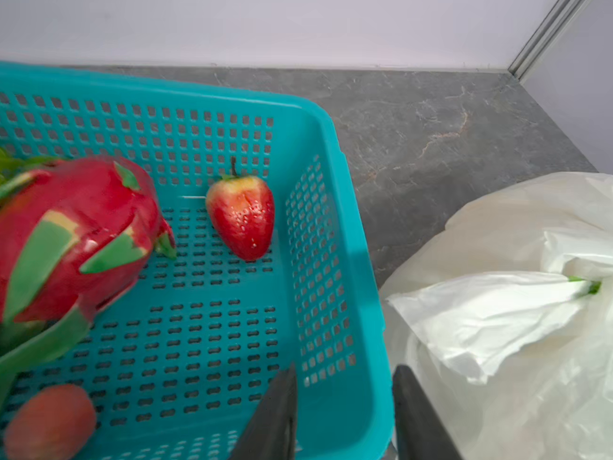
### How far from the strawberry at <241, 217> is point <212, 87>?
approx. 0.106 meters

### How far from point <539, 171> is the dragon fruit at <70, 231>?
approx. 0.611 meters

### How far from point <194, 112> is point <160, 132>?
approx. 0.035 meters

